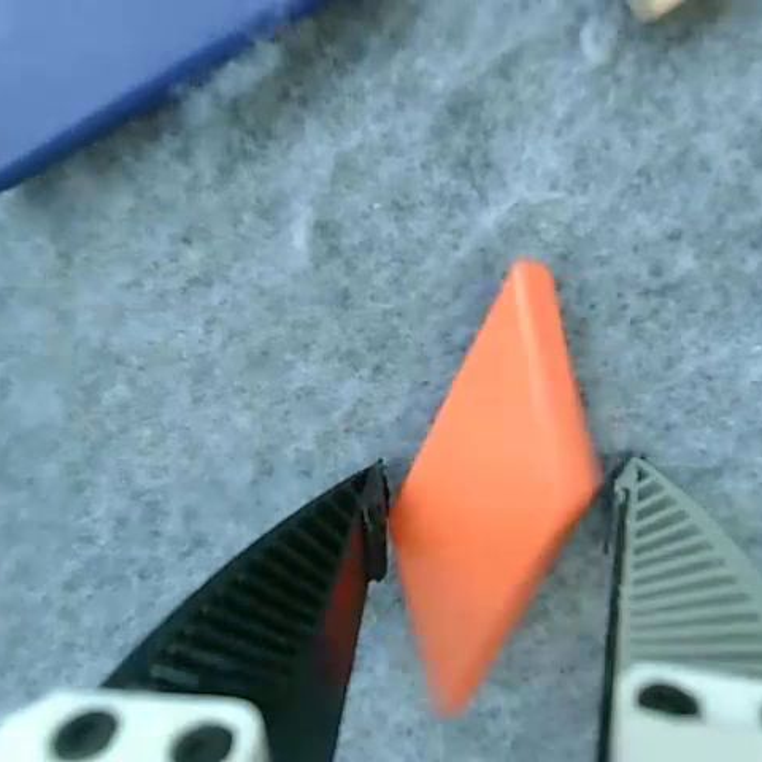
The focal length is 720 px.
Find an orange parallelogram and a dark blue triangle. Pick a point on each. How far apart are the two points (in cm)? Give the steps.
Orange parallelogram: at (507, 475), depth ≈ 10.5 cm
Dark blue triangle: at (72, 67), depth ≈ 9.0 cm
Offset in the image plane ≈ 7.7 cm
Depth offset = 10.5 − 9.0 = 1.5 cm
Total distance = √(offset in the image plane² + depth offset²) = √(7.7² + 1.5²) = 7.8 cm
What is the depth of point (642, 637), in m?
0.084
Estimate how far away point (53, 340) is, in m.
0.114
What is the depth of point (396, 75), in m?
0.097
